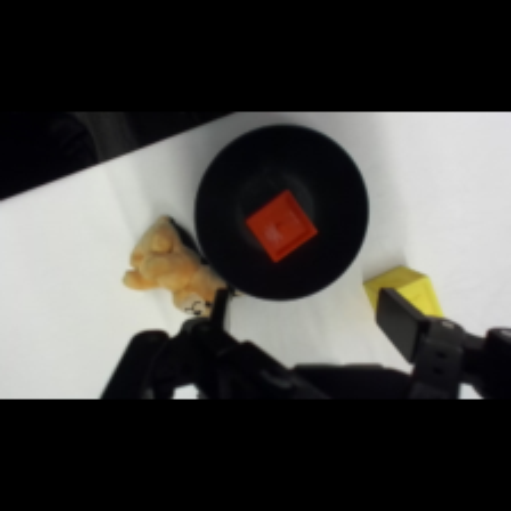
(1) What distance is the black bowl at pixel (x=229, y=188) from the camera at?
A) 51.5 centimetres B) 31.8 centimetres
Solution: B
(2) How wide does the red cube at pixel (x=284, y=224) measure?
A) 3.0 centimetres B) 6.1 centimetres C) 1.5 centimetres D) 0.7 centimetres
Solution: B
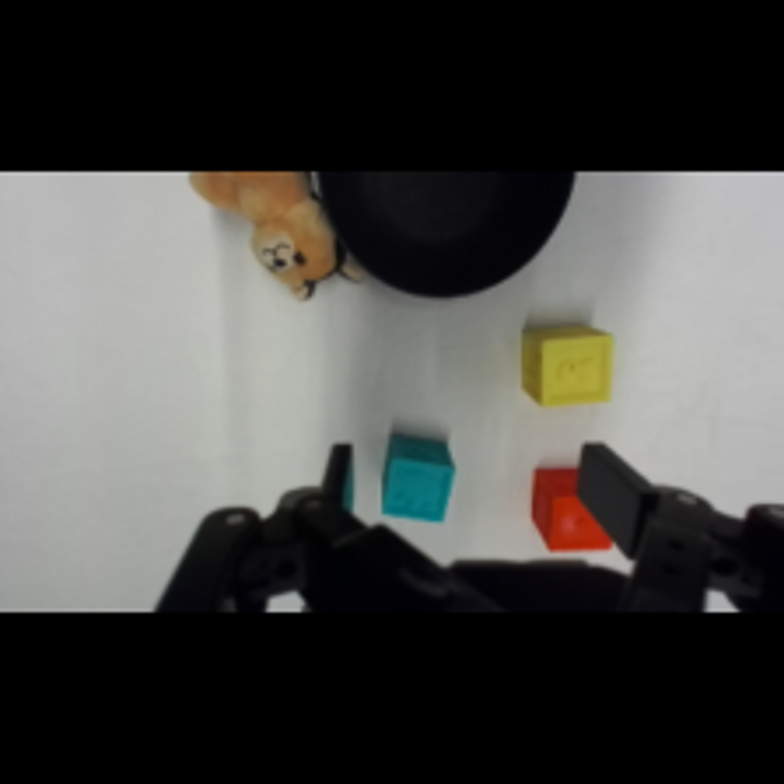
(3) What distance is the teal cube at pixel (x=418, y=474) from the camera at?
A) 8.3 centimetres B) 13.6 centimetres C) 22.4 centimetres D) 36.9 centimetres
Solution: D
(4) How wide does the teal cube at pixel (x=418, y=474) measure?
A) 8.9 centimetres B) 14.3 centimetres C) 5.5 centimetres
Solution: C
